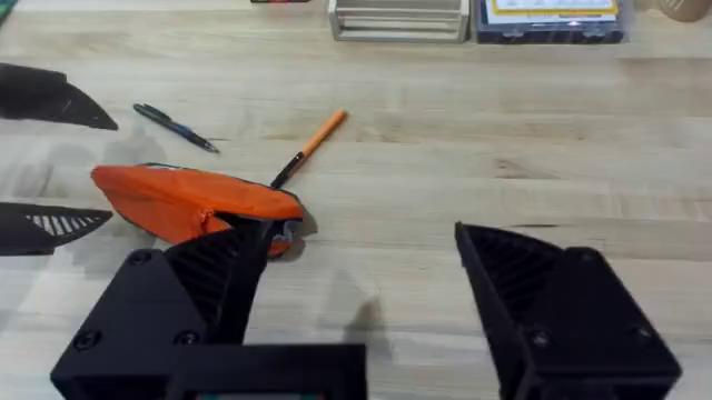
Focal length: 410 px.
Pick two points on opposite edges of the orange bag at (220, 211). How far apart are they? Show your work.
Actual span ≈ 20.9 cm
Opposite edges: (105, 193), (294, 224)
Span in pixels = √((294 - 105)² + (224 - 193)²) = 192 px
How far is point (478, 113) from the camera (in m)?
0.520
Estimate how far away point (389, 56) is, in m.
0.566
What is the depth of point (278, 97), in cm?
55.0
